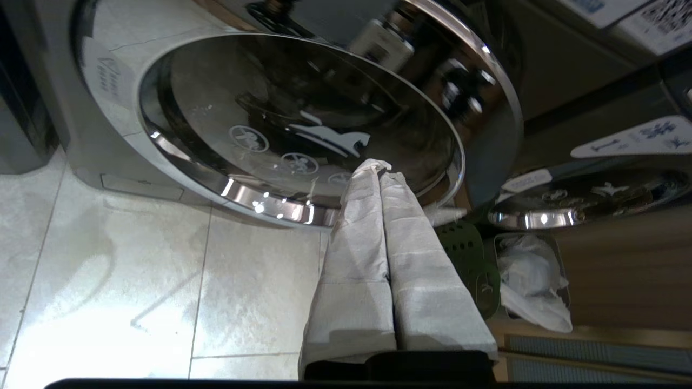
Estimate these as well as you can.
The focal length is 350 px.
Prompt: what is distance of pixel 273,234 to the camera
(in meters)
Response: ~1.086 m

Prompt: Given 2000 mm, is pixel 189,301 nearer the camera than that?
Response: yep

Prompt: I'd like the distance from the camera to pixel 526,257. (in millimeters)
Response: ~929 mm

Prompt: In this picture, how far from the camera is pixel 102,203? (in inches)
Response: ~34.2 in

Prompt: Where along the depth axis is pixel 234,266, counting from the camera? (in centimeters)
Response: ~99.9 cm

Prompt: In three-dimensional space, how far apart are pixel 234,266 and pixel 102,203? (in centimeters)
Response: ~36.1 cm

